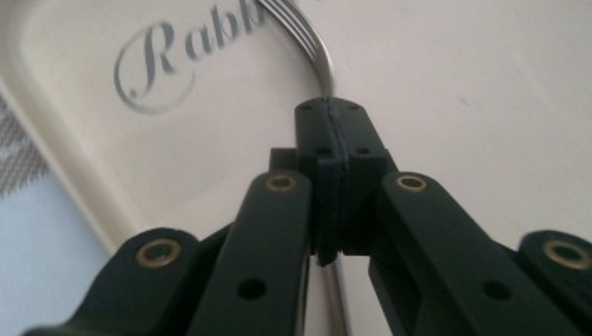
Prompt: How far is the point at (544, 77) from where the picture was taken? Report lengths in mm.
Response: 180 mm.

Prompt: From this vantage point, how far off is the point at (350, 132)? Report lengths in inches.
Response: 3.7 in.

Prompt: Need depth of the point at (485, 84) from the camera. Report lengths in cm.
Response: 17.1 cm.

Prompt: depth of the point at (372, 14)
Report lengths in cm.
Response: 16.4 cm.

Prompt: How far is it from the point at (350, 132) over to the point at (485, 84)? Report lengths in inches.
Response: 4.4 in.

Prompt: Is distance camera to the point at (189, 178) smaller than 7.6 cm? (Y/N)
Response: N.

